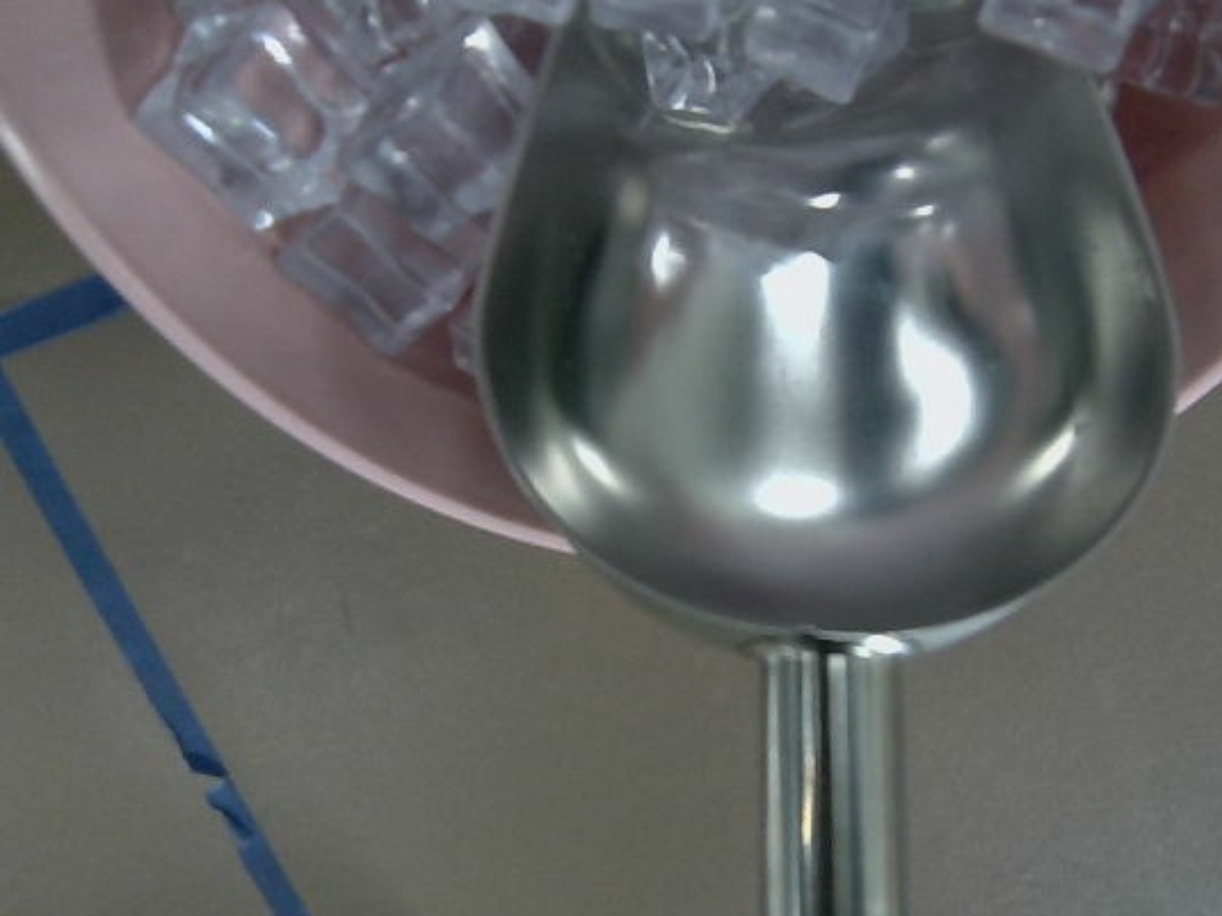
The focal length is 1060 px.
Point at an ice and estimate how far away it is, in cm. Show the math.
Pixel: (252, 106)
Edge pixels: (201, 179), (316, 49)
Span in the image = sqrt((316 - 201)^2 + (179 - 49)^2) = 174 px
Physical span ≈ 2.8 cm
Distance from the camera = focal length * physical span / span in the image = 1060 * 2.8 / 174 = 17.1 cm
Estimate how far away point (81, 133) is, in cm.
15.3
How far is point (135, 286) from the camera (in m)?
0.151
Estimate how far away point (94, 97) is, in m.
0.157
